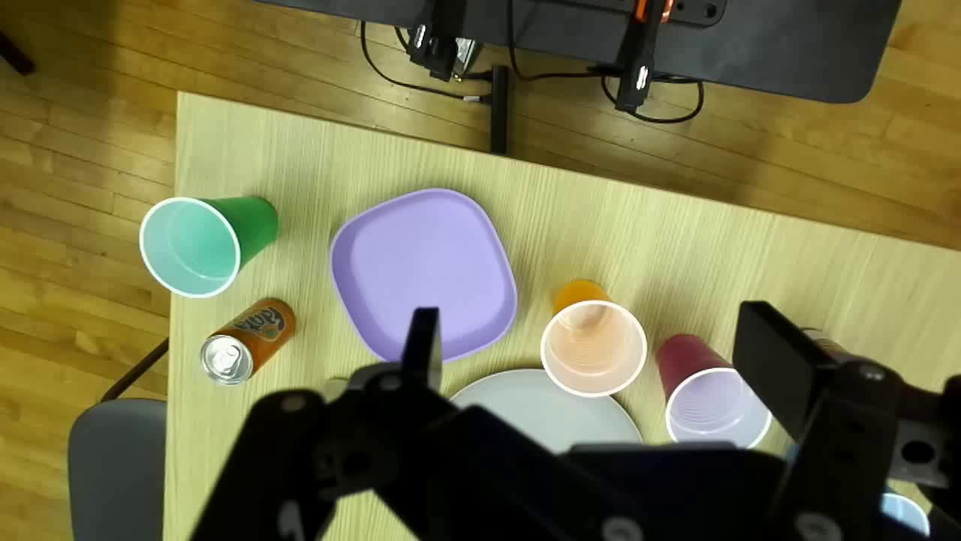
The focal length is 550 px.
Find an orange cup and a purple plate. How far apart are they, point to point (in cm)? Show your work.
Orange cup: at (591, 339), depth ≈ 59.2 cm
Purple plate: at (418, 256), depth ≈ 59.9 cm
Gap in the image plane ≈ 20.8 cm
Depth gap = 59.9 − 59.2 = 0.7 cm
Total distance = √(gap in the image plane² + depth gap²) = √(20.8² + 0.7²) = 20.8 cm
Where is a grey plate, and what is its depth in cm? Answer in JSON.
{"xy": [561, 419], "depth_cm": 63.3}
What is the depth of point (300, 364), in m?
0.648
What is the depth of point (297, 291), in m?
0.625
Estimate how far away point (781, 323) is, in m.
0.142
